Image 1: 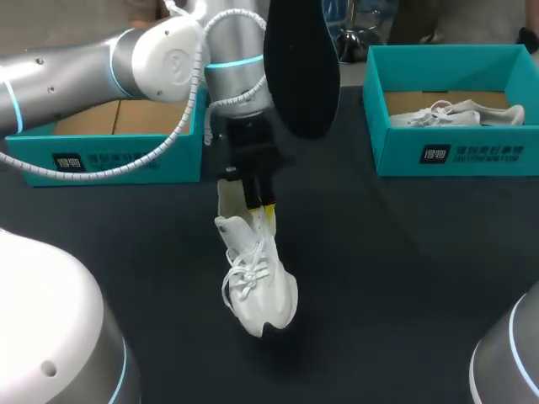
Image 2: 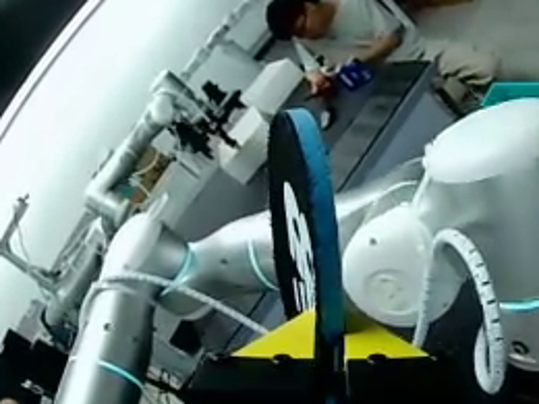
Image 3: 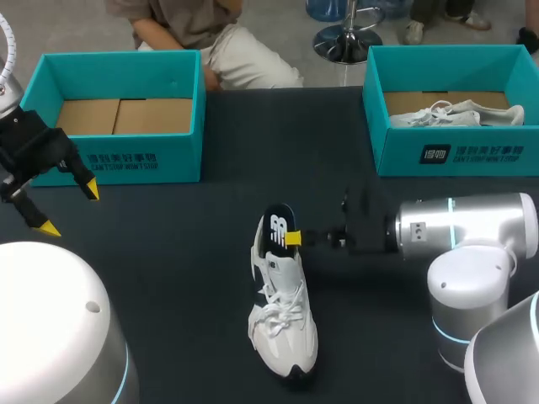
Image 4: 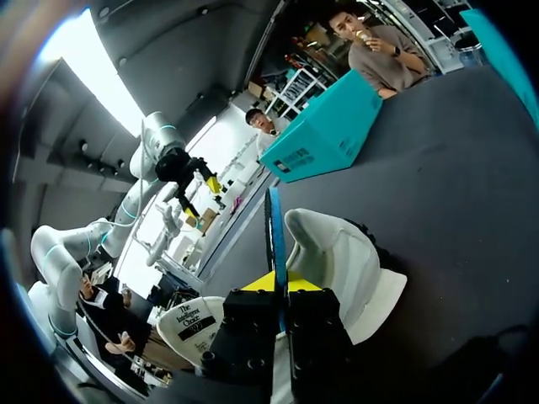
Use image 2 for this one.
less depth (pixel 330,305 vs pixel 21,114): pixel 330,305
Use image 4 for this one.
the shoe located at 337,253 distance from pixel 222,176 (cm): 408
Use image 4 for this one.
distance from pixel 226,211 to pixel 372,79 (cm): 200
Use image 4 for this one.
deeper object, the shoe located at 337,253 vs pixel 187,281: pixel 187,281
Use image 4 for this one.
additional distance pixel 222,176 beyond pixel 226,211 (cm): 176
